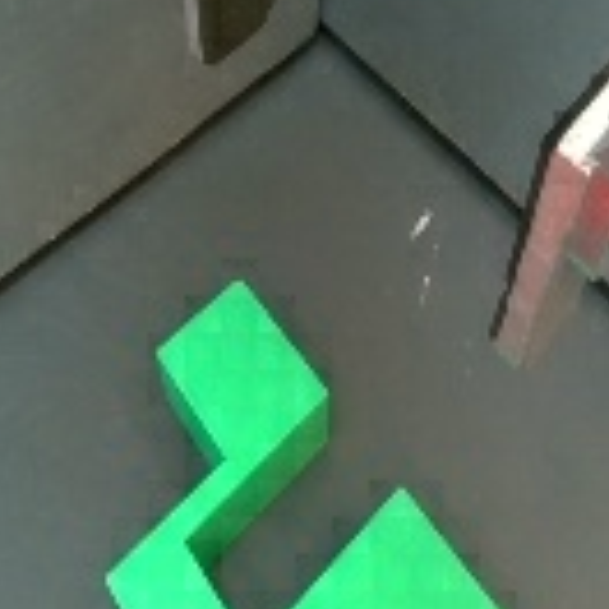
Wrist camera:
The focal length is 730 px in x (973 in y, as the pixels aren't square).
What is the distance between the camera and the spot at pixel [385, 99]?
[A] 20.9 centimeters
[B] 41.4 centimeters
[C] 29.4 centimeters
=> B
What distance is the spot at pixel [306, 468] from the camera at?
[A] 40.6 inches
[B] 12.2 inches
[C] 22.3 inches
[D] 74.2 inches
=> B
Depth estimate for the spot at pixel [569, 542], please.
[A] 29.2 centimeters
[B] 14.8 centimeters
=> A
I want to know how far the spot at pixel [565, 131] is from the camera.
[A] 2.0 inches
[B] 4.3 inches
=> B
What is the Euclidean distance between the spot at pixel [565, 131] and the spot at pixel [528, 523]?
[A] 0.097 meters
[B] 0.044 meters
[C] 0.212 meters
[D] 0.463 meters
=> C
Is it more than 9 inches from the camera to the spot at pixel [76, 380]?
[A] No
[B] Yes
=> B
